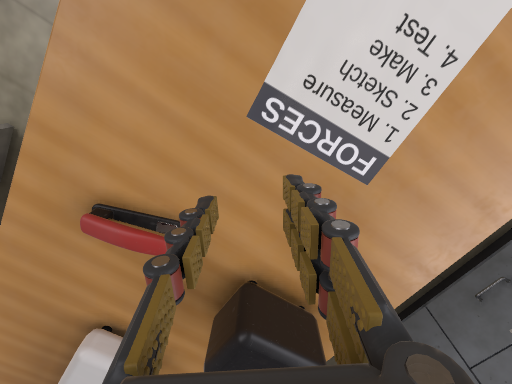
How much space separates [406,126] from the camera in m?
0.345

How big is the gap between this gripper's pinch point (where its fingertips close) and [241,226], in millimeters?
256

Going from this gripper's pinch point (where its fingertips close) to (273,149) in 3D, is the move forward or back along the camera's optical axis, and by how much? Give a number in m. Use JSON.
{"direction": "forward", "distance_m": 0.196}

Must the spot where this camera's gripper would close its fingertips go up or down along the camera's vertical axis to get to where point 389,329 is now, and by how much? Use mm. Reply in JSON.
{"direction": "down", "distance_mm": 17}

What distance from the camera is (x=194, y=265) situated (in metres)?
0.115

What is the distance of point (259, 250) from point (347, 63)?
312 millimetres

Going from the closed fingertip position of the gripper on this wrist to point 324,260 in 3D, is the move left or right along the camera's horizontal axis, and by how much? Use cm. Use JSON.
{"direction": "right", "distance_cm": 3.2}

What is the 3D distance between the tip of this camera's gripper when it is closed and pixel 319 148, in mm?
229

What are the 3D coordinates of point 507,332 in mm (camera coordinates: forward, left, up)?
(1026, -1032, -577)

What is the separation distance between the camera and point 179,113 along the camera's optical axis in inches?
13.63

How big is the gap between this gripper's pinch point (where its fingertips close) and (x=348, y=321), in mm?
100

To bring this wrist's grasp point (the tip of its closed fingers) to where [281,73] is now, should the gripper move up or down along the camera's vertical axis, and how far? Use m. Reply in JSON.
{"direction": "up", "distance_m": 0.169}

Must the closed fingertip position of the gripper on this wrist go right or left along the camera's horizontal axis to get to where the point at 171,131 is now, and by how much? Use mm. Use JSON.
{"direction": "left", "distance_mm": 117}

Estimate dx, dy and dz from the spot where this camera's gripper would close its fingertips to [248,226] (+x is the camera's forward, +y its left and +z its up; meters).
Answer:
(0.252, 0.009, -0.041)

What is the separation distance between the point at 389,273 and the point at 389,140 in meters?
0.248

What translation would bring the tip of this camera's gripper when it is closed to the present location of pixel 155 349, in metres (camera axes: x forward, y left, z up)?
(-0.091, 0.027, -0.032)

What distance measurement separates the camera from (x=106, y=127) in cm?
35.7

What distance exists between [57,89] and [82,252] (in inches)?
10.91

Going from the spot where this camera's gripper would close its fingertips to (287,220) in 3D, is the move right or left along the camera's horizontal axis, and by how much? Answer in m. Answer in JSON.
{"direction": "right", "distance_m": 0.025}

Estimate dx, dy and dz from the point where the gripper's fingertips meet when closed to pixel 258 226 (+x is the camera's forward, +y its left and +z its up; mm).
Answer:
(251, -8, -41)
